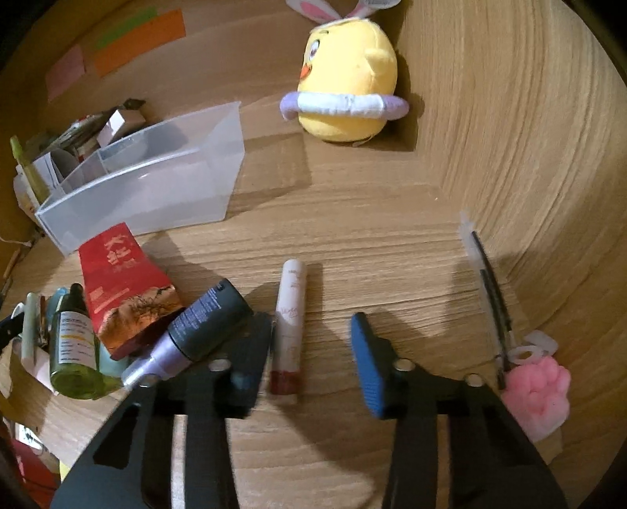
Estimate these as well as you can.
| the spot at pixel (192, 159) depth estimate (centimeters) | 15.1 |
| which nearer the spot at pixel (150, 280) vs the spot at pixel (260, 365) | spot at pixel (260, 365) |
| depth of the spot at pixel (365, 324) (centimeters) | 10.6 |
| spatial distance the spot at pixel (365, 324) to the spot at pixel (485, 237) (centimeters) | 14.1 |
